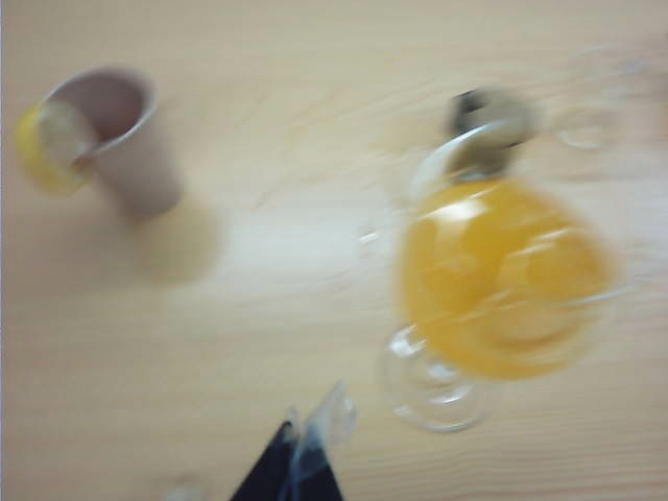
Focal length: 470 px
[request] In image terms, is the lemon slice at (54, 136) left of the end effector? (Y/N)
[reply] Y
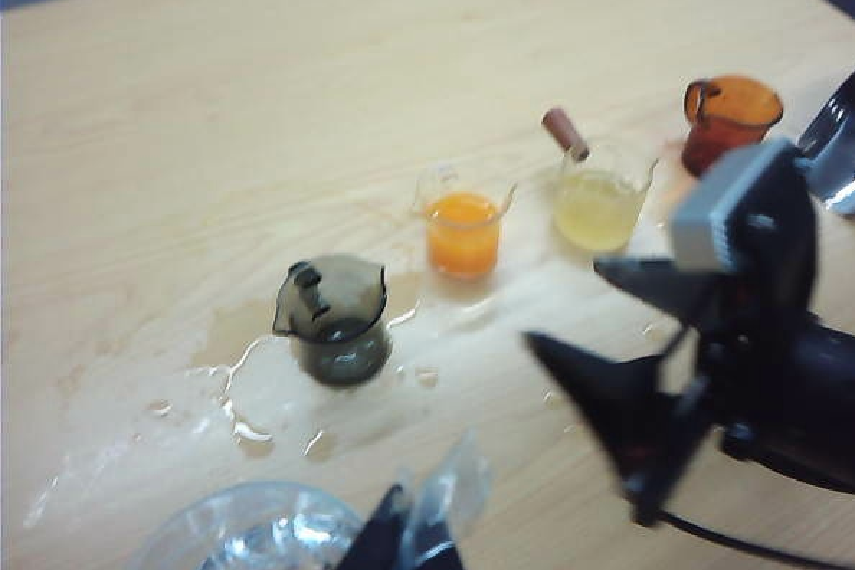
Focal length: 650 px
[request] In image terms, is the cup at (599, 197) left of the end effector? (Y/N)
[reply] N
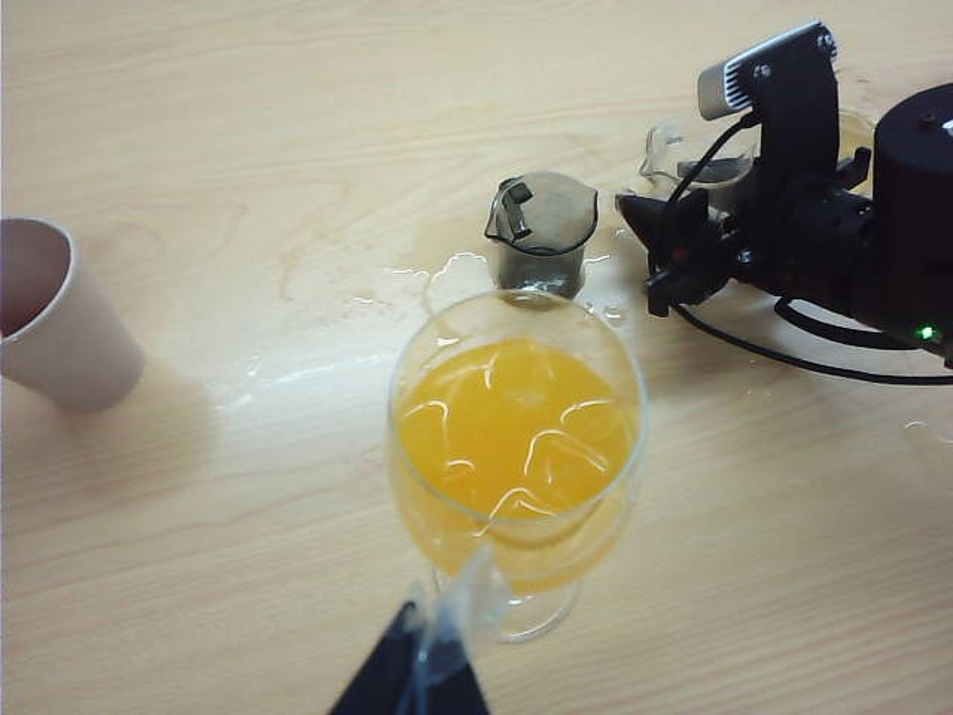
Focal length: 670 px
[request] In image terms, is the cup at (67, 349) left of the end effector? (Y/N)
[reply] Y
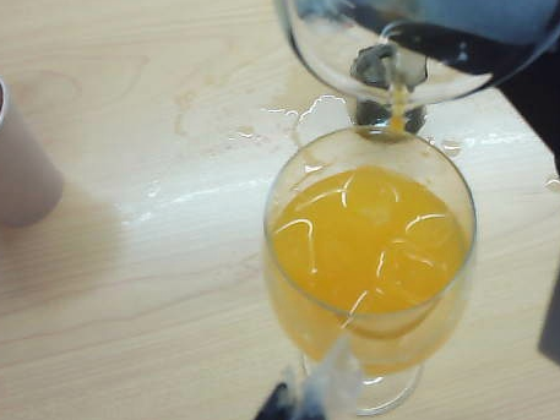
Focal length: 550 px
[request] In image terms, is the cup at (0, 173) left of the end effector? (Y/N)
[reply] Y
